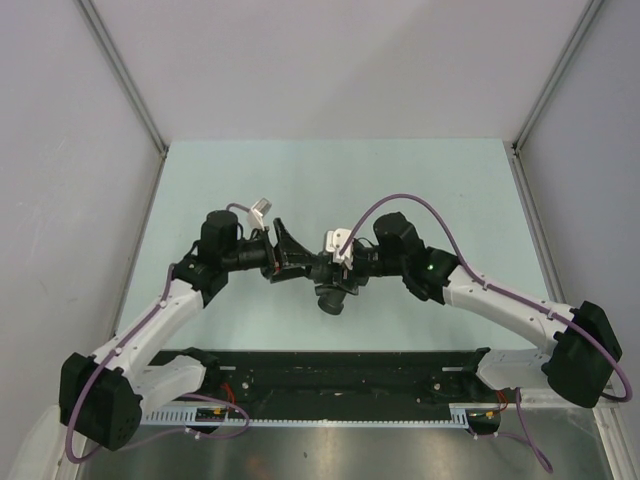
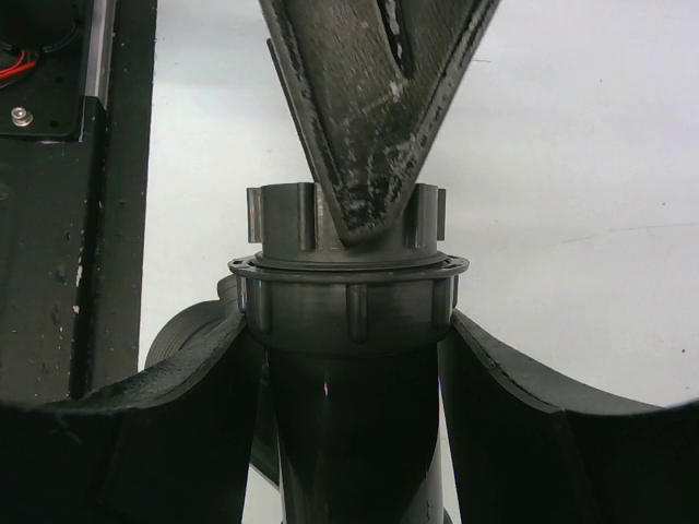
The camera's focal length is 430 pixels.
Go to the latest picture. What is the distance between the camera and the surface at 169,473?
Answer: 7.1 cm
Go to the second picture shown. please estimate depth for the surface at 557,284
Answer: 38.7 cm
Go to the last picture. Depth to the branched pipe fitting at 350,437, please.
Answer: 11.0 cm
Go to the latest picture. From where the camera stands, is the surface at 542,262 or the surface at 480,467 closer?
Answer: the surface at 480,467
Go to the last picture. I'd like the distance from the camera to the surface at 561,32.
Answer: 47.7 cm
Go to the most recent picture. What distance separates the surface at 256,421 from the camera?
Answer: 13.2 cm
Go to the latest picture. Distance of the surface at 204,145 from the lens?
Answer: 35.8 cm
